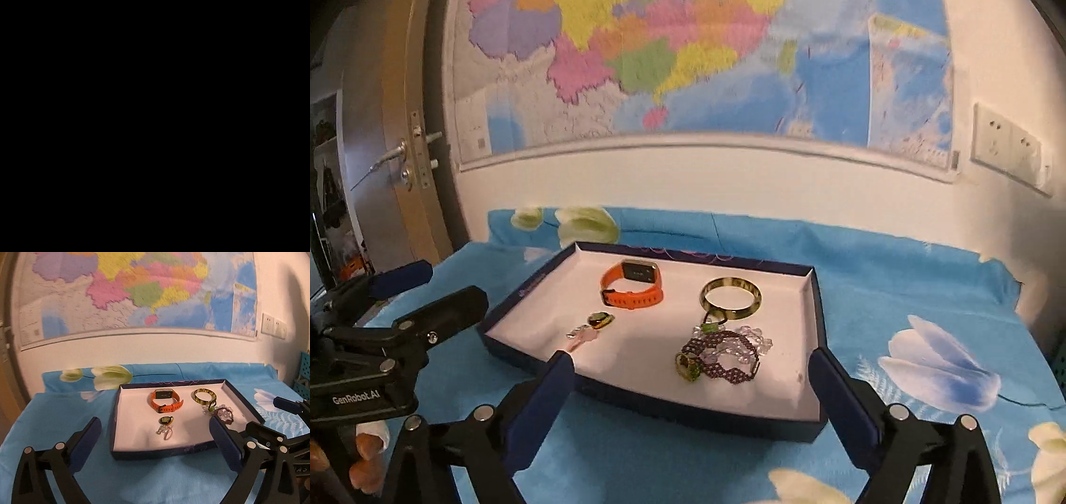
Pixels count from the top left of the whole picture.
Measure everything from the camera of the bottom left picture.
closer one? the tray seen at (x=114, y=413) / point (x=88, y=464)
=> point (x=88, y=464)
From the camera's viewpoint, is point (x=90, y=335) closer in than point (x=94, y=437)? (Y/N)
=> N
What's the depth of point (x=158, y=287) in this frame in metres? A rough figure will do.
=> approximately 0.31 m
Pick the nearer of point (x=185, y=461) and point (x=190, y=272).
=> point (x=185, y=461)
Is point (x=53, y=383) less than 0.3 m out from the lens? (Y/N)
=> N
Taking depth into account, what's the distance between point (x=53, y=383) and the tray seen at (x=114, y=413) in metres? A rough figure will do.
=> approximately 0.30 m
